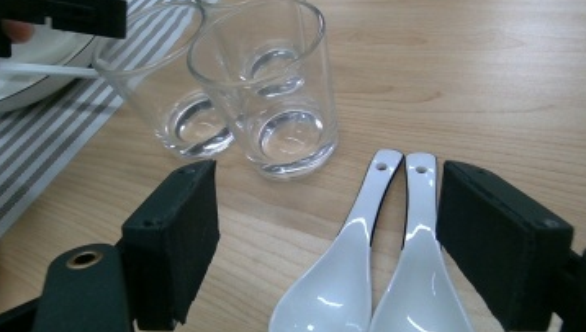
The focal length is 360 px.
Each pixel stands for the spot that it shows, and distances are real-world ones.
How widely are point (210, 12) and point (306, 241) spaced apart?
5.71 inches

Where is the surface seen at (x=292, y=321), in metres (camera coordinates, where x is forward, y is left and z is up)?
(0.158, 0.000, -0.069)

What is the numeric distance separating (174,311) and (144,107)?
0.177 m

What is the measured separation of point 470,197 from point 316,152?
0.454ft

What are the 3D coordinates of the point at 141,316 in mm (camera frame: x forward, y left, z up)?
(72, 30, -30)

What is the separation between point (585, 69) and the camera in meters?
0.225

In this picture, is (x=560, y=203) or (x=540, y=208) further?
(x=560, y=203)

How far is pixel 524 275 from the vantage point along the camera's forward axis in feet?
0.216

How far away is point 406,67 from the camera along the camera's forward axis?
26.6cm

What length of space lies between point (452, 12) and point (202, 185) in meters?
0.291

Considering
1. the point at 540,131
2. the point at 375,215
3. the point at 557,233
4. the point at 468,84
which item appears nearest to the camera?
the point at 557,233

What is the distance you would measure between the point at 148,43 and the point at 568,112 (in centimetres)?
27.2

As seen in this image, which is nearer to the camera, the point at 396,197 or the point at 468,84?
the point at 396,197

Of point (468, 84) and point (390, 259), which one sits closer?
point (390, 259)

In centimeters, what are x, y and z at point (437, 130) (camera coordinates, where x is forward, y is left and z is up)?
(22.4, -9.2, 2.3)

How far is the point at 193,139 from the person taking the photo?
25.2 cm

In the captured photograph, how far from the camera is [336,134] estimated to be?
0.227 meters

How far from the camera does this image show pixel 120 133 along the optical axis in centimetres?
29.9

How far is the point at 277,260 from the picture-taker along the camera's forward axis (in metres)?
0.197

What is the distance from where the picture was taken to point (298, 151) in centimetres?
20.8

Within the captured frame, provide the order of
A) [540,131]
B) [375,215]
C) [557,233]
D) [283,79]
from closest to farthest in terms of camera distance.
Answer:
1. [557,233]
2. [283,79]
3. [375,215]
4. [540,131]

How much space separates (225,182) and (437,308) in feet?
0.485

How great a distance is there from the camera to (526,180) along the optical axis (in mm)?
190
